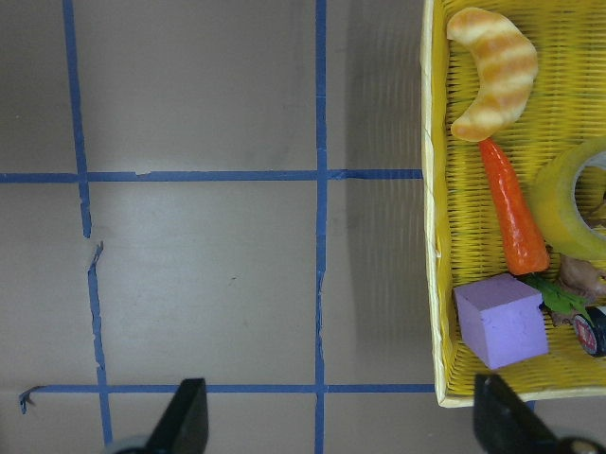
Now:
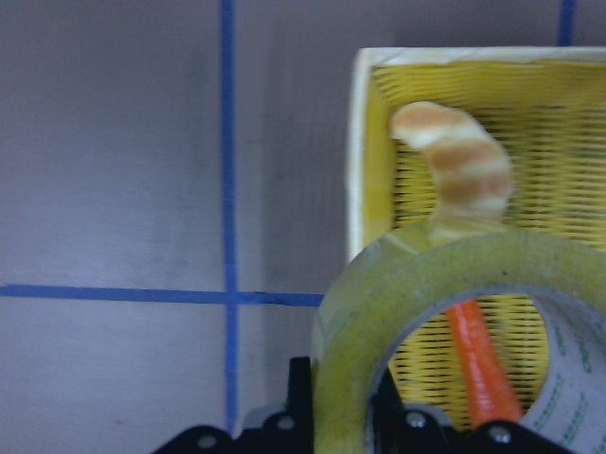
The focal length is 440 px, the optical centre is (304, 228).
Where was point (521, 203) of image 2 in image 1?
[542, 88]
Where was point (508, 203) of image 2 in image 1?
[533, 89]
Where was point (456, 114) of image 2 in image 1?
[496, 15]
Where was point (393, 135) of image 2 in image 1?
[449, 36]
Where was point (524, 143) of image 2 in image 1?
[544, 41]
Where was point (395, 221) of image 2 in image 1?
[448, 107]
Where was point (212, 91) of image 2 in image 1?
[307, 11]
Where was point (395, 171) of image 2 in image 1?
[448, 67]
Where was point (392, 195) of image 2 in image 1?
[446, 86]
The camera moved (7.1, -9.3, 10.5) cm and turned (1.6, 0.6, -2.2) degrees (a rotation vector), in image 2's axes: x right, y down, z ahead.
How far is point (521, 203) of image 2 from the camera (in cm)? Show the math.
Match in image 1: (542, 88)
Lens distortion: small
Corrected for the turn = (542, 88) rotated by (-1.6, -0.6, 2.2) degrees = (539, 111)
Shift in y = 111 − 203 = -92 px
Pixels from centre = 111 − 228 = -117 px
Depth = (focal length × move down − pixels from centre × move ahead) ÷ shift = (440 × (-9.3) − (-117) × 10.5) ÷ (-92) = (-4092 − (-1228.5)) ÷ (-92) = -2863.5 ÷ (-92) = 31.1 cm
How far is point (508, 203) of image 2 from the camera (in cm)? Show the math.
Match in image 1: (533, 89)
Lens distortion: small
Corrected for the turn = (533, 89) rotated by (-1.6, -0.6, 2.2) degrees = (530, 112)
Shift in y = 112 − 203 = -91 px
Pixels from centre = 112 − 228 = -116 px
Depth = (focal length × move down − pixels from centre × move ahead) ÷ shift = (440 × (-9.3) − (-116) × 10.5) ÷ (-91) = (-4092 − (-1218)) ÷ (-91) = -2874 ÷ (-91) = 31.6 cm
